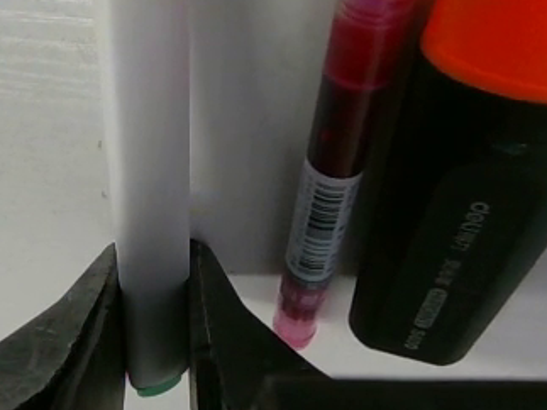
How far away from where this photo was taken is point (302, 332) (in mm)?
150

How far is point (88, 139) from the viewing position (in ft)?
0.42

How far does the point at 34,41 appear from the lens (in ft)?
0.36

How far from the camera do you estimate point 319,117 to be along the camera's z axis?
0.337 feet

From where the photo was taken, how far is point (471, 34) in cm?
7.9

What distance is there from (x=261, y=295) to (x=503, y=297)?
56mm

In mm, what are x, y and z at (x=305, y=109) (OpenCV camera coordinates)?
(5, -16, 110)

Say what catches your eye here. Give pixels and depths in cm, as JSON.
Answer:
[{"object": "red pen", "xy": [356, 63], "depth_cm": 9.2}, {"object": "white pen", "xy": [144, 114], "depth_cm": 9.7}, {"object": "marker", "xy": [483, 216], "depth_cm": 9.9}]

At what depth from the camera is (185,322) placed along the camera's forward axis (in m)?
0.13

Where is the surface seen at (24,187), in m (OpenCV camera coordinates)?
(-0.056, -0.004, 0.144)

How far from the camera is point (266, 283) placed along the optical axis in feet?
0.49

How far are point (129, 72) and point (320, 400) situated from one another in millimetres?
68

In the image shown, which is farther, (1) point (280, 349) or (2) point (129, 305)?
(2) point (129, 305)

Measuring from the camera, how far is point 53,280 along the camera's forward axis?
6.78 inches

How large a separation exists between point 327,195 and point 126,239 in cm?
3.5

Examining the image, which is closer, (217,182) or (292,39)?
(292,39)

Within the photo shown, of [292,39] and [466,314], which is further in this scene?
[466,314]

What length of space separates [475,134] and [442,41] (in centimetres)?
1.3
